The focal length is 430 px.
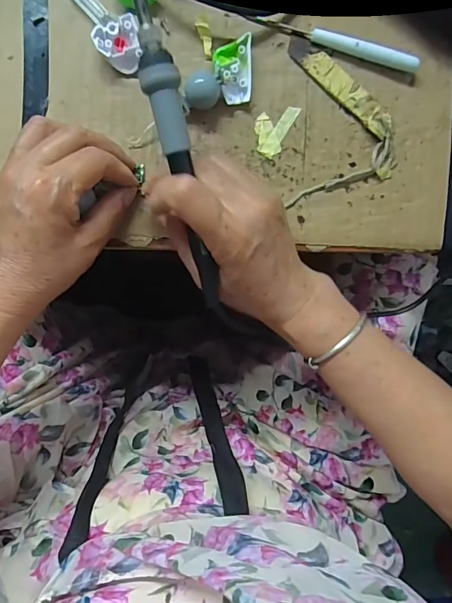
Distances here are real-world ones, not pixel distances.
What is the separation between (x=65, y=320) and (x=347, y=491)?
0.340 metres

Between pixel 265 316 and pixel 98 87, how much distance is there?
204 millimetres

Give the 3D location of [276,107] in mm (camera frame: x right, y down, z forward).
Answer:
(38, -145, 319)

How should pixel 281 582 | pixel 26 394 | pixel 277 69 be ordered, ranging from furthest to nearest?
pixel 26 394 → pixel 277 69 → pixel 281 582

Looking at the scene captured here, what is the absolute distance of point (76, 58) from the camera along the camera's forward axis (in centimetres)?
30.6

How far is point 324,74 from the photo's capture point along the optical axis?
31.5 cm

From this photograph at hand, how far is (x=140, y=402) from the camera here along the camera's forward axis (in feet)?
1.476

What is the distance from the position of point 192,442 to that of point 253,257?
221mm

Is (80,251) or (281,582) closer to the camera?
(281,582)

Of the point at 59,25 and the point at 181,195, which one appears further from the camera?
the point at 59,25

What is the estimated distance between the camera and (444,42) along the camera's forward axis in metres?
0.322

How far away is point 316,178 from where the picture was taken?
0.323 metres

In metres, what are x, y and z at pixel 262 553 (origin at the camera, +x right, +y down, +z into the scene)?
(0.020, 0.141, 0.239)

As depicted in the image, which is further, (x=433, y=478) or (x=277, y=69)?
(x=277, y=69)

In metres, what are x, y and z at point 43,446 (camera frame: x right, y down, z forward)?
(-0.158, 0.125, 0.371)

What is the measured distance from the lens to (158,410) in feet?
1.331

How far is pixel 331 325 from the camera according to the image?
0.288 metres

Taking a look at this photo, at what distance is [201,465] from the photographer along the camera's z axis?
0.368m

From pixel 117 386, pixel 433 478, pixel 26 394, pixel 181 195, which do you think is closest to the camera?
pixel 181 195

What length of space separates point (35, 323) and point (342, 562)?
12.81 inches

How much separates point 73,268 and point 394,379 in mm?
222

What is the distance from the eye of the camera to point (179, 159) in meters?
0.248

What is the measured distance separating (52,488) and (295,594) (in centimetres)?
22.6
